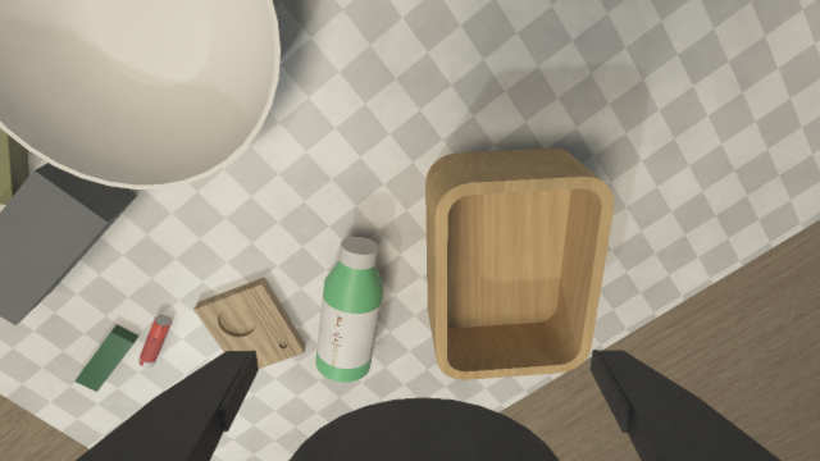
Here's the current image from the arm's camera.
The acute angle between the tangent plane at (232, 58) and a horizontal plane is 34 degrees.
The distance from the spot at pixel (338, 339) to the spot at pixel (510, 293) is 15.5 centimeters.
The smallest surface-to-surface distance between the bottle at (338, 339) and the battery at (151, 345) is 12.7 centimeters.
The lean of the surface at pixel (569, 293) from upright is 0 degrees.
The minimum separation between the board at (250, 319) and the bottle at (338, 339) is 1.4 centimeters.
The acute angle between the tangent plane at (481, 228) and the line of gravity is 90 degrees.
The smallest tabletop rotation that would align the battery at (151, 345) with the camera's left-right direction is 62 degrees.
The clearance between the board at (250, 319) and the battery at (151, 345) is 2.7 centimeters.
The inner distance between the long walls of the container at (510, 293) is 10.8 centimeters.
